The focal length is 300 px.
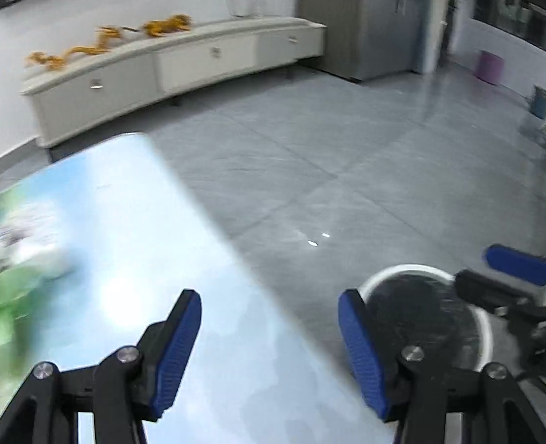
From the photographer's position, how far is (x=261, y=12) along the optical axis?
163.6 centimetres

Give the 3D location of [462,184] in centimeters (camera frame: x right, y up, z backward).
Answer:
(80.2, 15.5, -109.3)

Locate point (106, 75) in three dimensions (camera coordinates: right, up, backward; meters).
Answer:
(-0.716, 0.626, -1.052)

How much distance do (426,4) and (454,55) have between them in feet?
4.987

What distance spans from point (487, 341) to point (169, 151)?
1.209m

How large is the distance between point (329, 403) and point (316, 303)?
22.23 inches

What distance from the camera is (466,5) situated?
236.0 centimetres

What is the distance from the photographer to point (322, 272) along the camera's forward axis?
30.59 inches

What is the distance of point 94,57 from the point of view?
103.5 cm

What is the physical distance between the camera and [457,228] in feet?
2.958

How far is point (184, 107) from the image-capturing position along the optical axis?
4.838 ft

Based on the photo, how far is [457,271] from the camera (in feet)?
2.546

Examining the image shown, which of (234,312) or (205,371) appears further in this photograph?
(234,312)

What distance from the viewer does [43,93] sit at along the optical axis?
34.66 inches

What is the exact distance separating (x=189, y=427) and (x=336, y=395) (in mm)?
91

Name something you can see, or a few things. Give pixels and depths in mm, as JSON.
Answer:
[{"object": "grey tiled floor", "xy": [349, 179], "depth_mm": 1067}, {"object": "glossy landscape-printed tabletop", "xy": [175, 239], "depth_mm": 248}, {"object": "black liner", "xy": [422, 315], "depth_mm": 500}]

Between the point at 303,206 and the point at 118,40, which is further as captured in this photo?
the point at 118,40

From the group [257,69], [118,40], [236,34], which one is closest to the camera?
[118,40]
